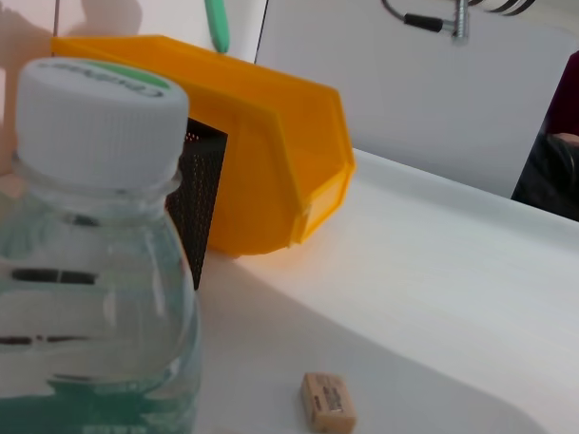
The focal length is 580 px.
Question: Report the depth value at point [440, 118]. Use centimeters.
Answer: 79.8

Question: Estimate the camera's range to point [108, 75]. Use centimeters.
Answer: 11.5

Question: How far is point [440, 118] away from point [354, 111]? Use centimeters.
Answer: 11.9

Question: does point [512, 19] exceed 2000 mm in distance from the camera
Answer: no

